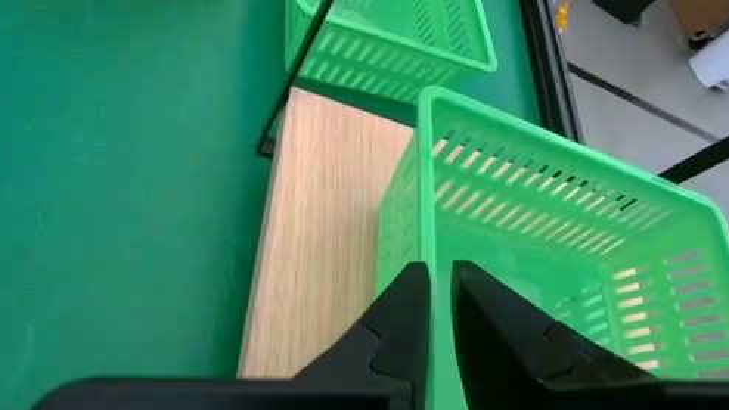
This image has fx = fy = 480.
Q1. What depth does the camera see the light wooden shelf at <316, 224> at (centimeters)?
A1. 17.3

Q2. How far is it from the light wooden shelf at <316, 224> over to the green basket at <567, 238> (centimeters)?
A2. 11.3

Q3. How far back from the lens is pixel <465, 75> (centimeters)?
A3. 24.7

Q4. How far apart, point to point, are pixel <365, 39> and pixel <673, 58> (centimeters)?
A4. 307.1

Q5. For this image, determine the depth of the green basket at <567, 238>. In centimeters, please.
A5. 20.8

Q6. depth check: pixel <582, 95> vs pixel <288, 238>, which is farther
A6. pixel <582, 95>

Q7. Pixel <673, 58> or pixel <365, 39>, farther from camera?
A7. pixel <673, 58>

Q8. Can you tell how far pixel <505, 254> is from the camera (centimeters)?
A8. 20.5

